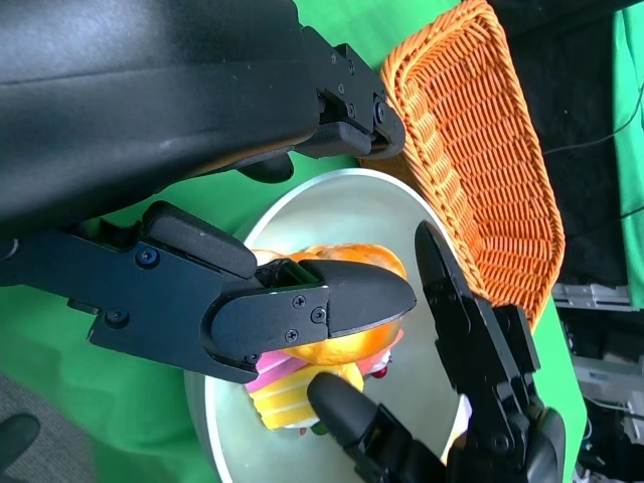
### What is the distance between pixel 464,441 and pixel 530,56, measured point to point?
1. 122.9 cm
2. 77.6 cm
2

### How far is it from pixel 297,371 over to the bread at 353,346?
1. 8.1 cm
2. 11.9 cm
3. 5.5 cm
4. 17.5 cm
3

### Find the depth of the bread at 353,346.
1. 19.1 cm
2. 40.5 cm
1

### Which is at a greater distance from the camera, pixel 211,37 or pixel 464,441?
1. pixel 464,441
2. pixel 211,37
1

### Tell me whether pixel 530,56 is closer to the camera than pixel 101,424.
1. No
2. Yes
1

### Please tell me the depth of pixel 443,337 as seen from the camera.
1. 34.6 cm
2. 65.9 cm
3. 18.1 cm
4. 9.5 cm
3

### Of pixel 597,361 and pixel 297,371, which lies nearer to the camera?
1. pixel 297,371
2. pixel 597,361
1

